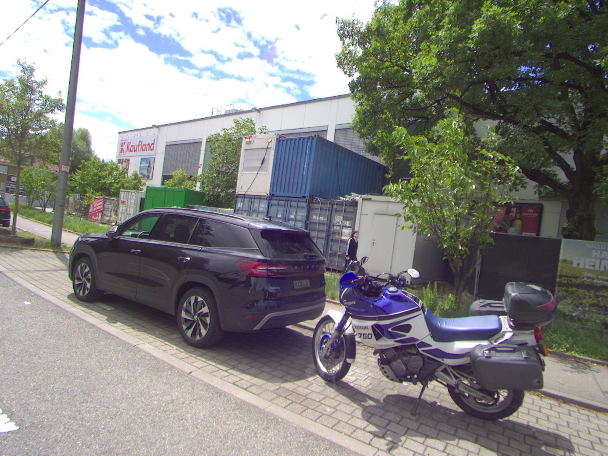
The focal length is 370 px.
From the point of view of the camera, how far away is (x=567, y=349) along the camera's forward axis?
19.7 feet

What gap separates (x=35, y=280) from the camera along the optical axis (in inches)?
289

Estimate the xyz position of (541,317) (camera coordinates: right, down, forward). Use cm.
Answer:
(181, 65, 287)

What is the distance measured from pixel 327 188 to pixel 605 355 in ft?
39.0

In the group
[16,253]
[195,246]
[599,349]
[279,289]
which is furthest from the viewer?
[16,253]

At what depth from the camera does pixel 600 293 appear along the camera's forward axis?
8912 millimetres

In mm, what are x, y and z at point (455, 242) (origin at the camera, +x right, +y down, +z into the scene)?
(3028, 275, 7552)

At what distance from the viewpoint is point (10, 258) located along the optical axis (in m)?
9.55

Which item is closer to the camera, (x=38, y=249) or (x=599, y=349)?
(x=599, y=349)

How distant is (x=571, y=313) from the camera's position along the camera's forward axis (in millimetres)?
9199

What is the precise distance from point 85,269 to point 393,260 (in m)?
9.55

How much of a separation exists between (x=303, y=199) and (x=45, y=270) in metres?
9.74

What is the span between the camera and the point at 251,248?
4361 mm

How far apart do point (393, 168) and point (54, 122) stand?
15.3 meters

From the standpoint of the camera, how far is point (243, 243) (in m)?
4.45

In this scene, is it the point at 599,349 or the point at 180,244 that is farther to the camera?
the point at 599,349

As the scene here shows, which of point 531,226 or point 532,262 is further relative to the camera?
point 531,226

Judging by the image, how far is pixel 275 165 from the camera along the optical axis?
17235 millimetres

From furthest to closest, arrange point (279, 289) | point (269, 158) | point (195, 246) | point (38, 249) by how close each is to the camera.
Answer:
point (269, 158), point (38, 249), point (195, 246), point (279, 289)

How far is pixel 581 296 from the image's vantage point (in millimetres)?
9144

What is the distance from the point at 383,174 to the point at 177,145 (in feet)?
93.3

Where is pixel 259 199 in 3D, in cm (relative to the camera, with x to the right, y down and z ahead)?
(-210, -130, 1763)

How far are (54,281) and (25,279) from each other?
487 millimetres
